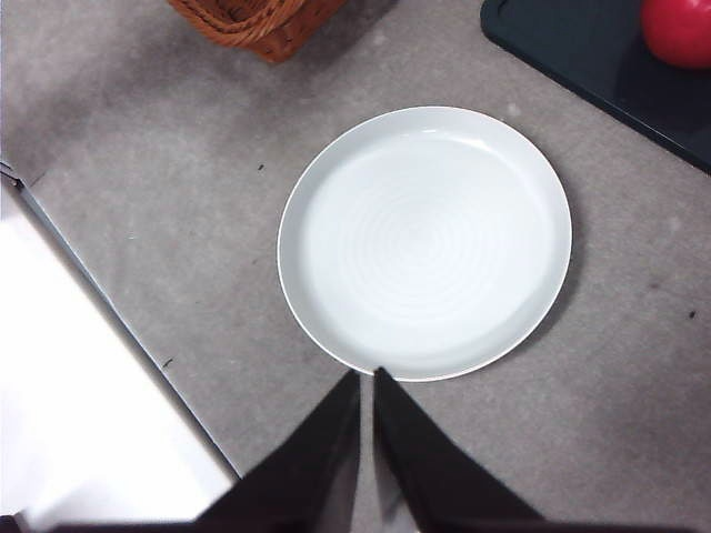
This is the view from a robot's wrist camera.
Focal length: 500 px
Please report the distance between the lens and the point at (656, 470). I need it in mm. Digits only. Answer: 261
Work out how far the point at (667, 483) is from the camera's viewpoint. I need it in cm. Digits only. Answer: 25.8
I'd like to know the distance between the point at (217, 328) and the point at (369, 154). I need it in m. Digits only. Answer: 0.162
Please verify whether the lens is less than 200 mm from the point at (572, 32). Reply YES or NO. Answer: NO.
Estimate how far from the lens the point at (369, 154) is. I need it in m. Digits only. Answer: 0.356
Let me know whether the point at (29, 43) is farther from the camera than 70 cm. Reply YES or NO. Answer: NO.
